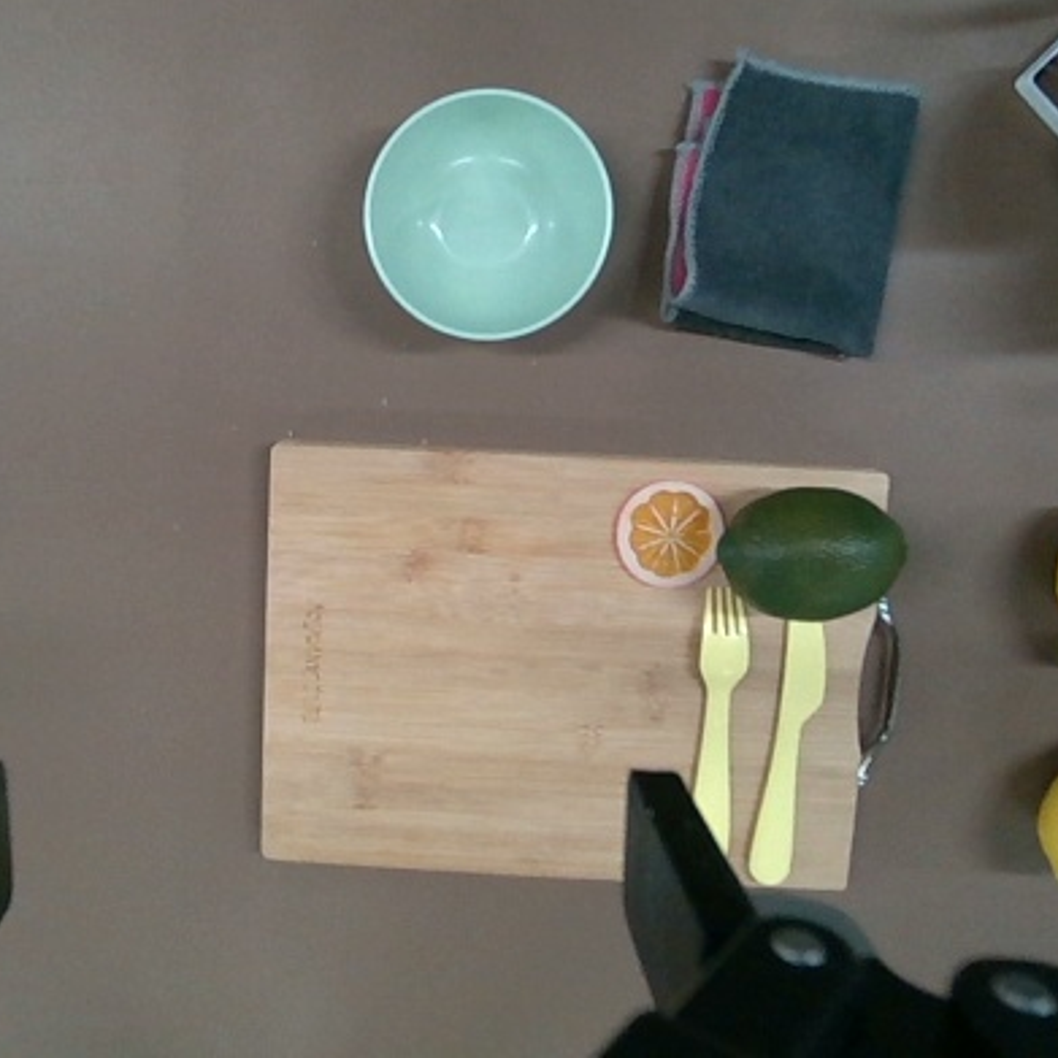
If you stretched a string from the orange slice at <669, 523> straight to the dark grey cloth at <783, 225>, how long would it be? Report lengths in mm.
About 165 mm apart.
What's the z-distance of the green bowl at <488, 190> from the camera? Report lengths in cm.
Around 54.5 cm.
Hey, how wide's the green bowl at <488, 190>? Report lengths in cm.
Around 12.4 cm across.
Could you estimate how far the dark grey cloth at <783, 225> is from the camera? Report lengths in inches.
Looks like 21.1 in.
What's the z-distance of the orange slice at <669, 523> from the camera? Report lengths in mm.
That's 556 mm.
